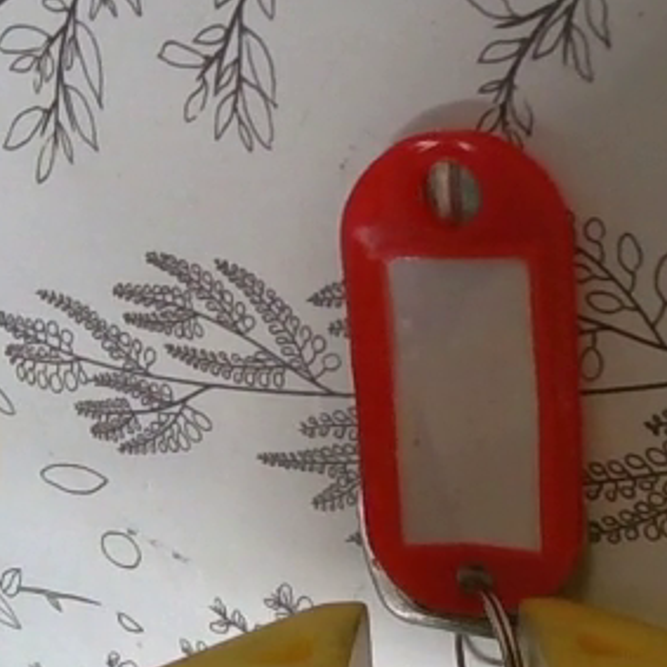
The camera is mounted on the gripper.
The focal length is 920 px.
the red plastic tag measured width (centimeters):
2.3
